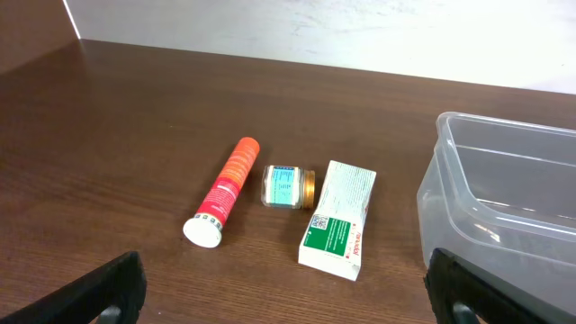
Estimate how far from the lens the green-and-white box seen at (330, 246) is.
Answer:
24.1 cm
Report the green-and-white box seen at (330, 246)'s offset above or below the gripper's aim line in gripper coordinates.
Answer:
down: 9.6 cm
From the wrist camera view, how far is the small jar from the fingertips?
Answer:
18.9 cm
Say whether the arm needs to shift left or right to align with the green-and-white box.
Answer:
right
